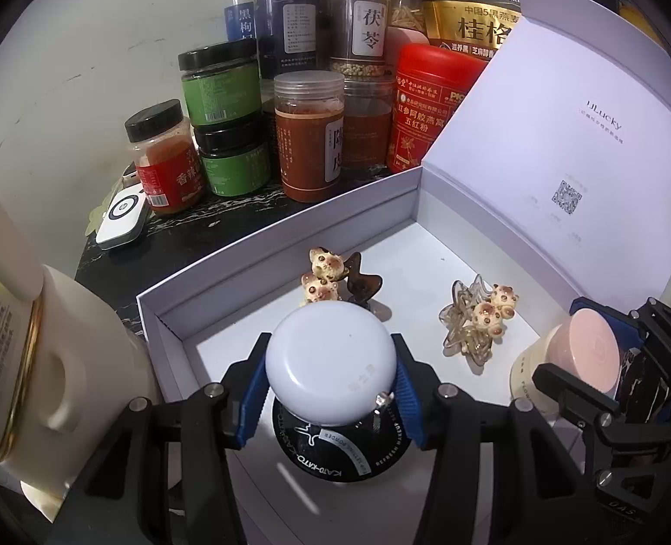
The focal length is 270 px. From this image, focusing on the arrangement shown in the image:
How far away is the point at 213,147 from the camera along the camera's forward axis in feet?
0.685

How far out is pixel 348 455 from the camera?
0.317ft

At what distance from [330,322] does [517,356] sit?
6.01 inches

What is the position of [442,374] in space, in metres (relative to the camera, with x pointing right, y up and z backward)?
(0.068, -0.065, -0.151)

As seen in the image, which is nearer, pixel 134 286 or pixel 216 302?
pixel 216 302

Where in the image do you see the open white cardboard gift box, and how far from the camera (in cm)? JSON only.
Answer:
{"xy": [270, 236], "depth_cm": 15.1}

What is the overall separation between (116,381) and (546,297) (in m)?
0.242

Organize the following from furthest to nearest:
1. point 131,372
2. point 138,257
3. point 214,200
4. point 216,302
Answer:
point 214,200, point 138,257, point 216,302, point 131,372

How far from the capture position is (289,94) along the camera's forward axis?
17.1 cm

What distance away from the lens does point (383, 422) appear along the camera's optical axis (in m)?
0.106

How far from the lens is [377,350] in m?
0.091

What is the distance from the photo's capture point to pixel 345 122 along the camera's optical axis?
0.739 ft

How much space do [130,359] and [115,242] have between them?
0.658 feet

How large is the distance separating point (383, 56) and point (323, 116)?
0.105 metres

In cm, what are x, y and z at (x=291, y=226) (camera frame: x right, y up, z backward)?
(-2.6, 2.7, -15.7)

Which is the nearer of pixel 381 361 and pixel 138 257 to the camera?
pixel 381 361

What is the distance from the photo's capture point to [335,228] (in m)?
0.182

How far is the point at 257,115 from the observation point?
20.7cm
